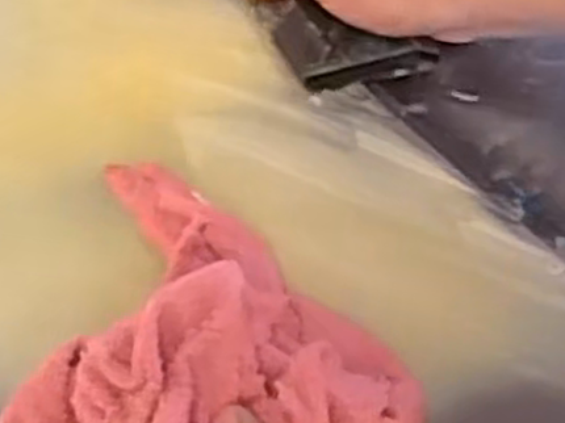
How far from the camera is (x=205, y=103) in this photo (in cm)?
48.5

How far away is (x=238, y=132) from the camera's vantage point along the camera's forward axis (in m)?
0.474

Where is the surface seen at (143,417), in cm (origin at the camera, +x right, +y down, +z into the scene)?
(-4.5, 6.7, 33.4)

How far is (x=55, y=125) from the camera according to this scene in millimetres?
491

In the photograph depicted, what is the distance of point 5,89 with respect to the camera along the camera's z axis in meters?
0.511

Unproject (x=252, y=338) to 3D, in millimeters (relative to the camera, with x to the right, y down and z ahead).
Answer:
(-10, 45, 365)

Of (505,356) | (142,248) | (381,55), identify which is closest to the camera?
(505,356)

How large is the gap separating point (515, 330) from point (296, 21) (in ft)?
0.581

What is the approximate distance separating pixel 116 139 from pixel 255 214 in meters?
0.079

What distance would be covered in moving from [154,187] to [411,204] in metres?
0.111

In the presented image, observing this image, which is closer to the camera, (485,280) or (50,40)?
(485,280)

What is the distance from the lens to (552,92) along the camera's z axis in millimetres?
494

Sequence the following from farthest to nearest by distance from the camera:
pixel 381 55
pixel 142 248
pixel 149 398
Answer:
pixel 381 55 > pixel 142 248 > pixel 149 398

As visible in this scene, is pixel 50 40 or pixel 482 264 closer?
pixel 482 264

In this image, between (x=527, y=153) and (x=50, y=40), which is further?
(x=50, y=40)

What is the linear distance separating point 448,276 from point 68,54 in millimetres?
223

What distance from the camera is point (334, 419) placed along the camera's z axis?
0.341 m

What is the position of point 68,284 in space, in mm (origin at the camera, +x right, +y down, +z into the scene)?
(-88, 31, 437)

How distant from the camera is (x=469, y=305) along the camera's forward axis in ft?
1.322

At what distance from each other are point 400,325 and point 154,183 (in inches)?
4.97

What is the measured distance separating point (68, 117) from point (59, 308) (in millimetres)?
103

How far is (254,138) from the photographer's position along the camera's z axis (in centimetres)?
47.1

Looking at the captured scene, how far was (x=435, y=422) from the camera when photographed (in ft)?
1.251
